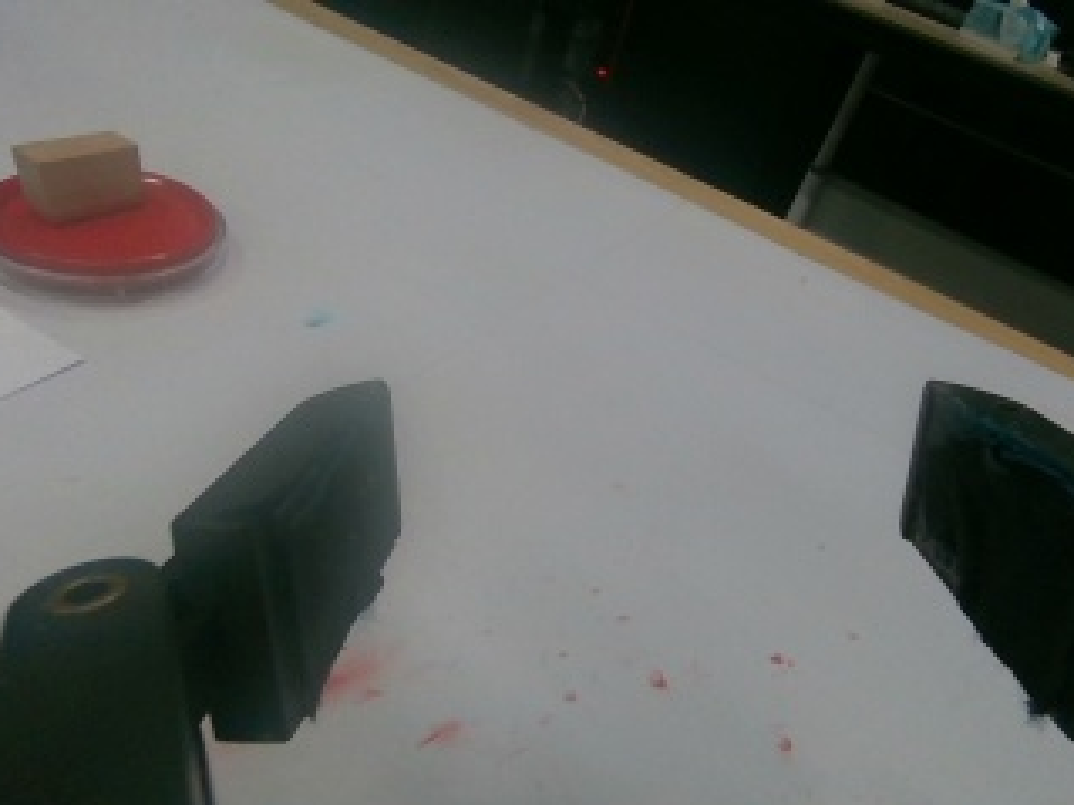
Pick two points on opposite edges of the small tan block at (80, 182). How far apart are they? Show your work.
Real span ≈ 2.6 cm
Opposite edges: (74, 139), (85, 216)
Apparent span = √((85 − 74)² + (216 − 139)²) = 78 px
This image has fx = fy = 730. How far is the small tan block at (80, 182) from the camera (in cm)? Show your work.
Distance = focal length × real span / apparent span = 730 × 2.6 / 78 = 24.3 cm
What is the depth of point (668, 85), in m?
1.780
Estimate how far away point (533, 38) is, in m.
1.788
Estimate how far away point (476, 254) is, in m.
0.345
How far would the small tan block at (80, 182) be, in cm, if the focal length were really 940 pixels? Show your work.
Distance = focal length × real span / apparent span = 940 × 2.6 / 78 = 31.3 cm
